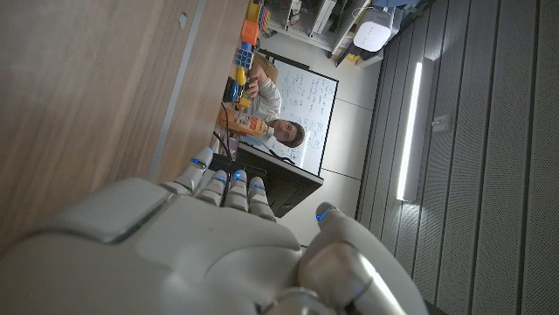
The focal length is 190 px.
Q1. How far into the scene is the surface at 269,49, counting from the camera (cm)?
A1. 235

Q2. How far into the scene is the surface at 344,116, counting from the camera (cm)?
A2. 244

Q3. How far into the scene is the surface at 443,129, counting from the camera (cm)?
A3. 153

